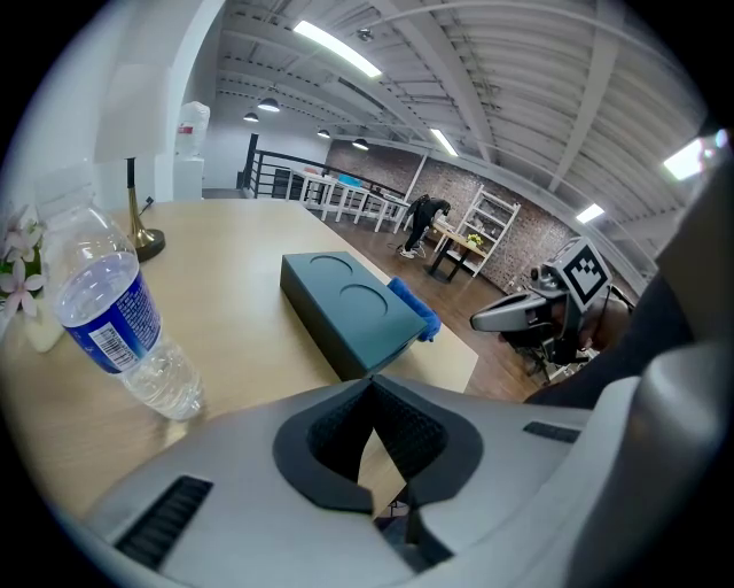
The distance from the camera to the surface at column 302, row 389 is 19.2 cm.
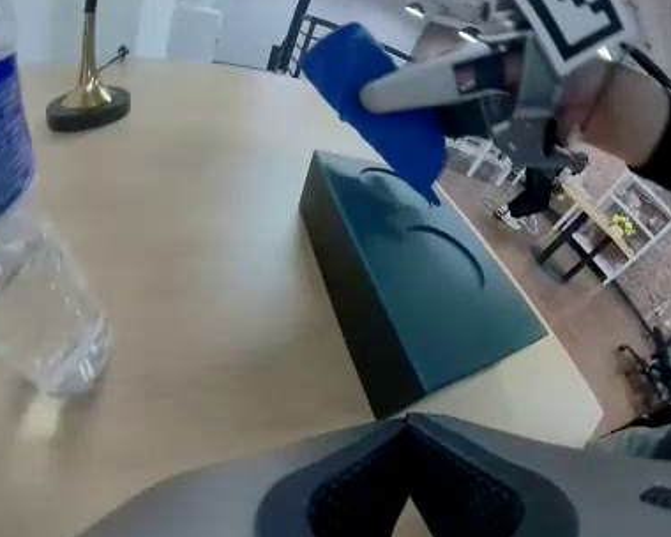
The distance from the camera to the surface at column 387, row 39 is 444.8 cm.
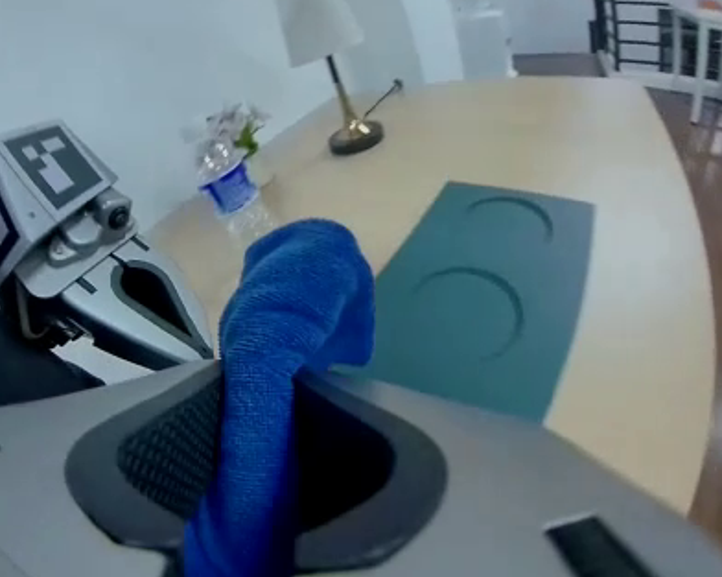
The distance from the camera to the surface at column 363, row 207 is 42.8 cm.
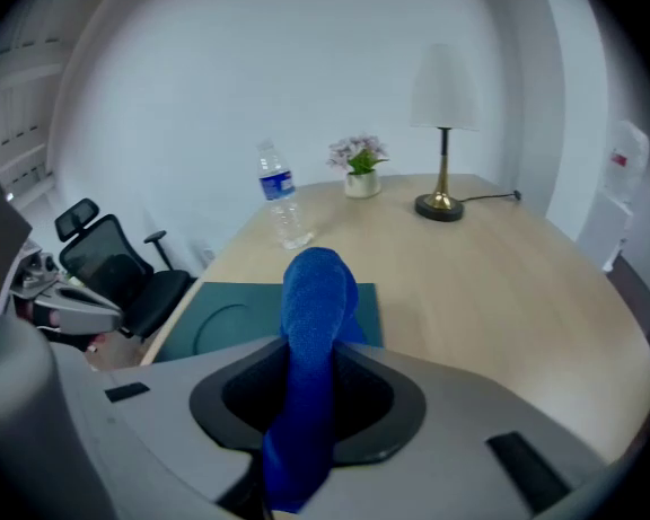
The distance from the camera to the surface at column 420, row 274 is 26.5 cm.
